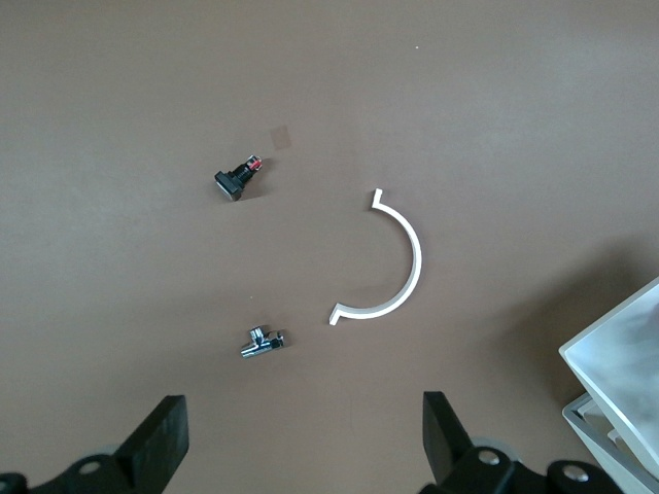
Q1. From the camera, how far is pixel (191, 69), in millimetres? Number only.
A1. 534

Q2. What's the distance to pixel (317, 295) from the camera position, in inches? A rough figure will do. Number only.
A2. 22

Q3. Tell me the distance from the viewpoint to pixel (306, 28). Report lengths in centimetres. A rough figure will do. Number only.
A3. 53

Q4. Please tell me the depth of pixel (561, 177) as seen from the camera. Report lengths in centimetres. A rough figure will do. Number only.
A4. 54

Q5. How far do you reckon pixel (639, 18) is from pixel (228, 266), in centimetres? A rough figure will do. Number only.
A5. 64

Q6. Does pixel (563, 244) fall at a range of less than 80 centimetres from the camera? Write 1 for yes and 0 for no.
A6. 1

